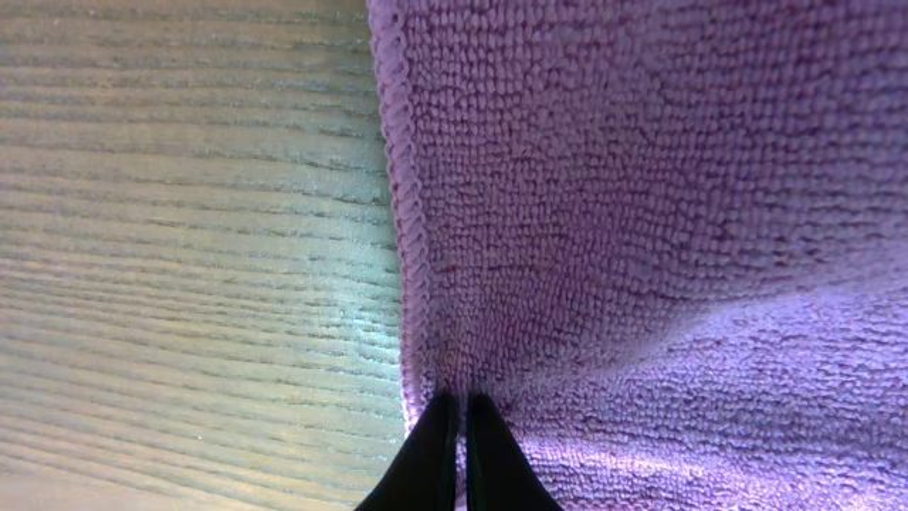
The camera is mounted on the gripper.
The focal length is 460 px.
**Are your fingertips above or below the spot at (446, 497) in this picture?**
The fingertips appear above the spot at (446, 497) in the picture.

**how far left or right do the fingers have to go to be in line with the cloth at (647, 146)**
Probably 2.8 centimetres to the right.

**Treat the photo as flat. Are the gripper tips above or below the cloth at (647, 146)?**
The gripper tips appear below the cloth at (647, 146) in the photo.

